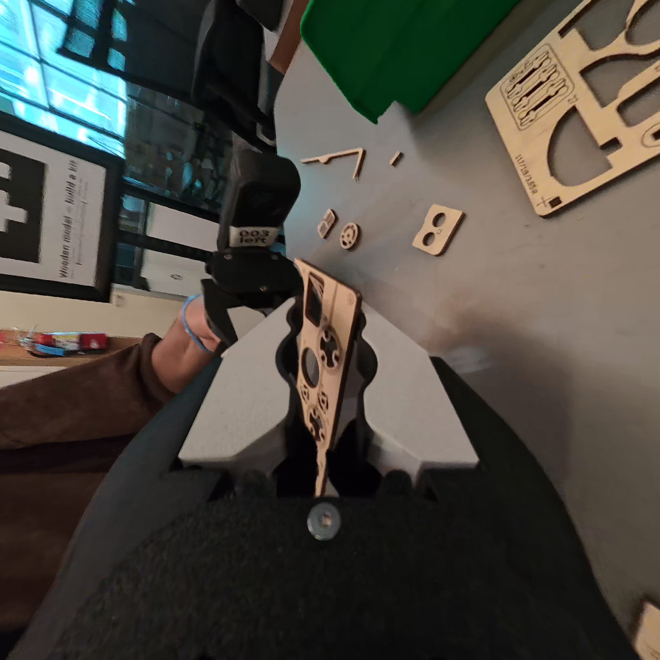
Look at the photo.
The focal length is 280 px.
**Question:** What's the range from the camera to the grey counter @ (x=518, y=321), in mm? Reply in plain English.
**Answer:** The depth of the grey counter @ (x=518, y=321) is 143mm.

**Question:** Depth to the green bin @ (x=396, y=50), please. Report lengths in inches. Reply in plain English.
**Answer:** The distance between the lens and the green bin @ (x=396, y=50) is 6.4in.

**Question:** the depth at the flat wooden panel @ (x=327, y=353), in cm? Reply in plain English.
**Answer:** Looking through the camera, the flat wooden panel @ (x=327, y=353) is about 14.5cm away.

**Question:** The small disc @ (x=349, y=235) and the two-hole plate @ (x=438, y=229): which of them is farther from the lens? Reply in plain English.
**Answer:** Of the small disc @ (x=349, y=235) and the two-hole plate @ (x=438, y=229), the one farther from the camera is the small disc.

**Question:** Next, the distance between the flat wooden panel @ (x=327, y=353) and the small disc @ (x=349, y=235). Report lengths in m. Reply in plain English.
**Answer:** The direct distance between the flat wooden panel @ (x=327, y=353) and the small disc @ (x=349, y=235) works out to 0.152m.

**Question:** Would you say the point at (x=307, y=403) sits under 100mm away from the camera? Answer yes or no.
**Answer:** No

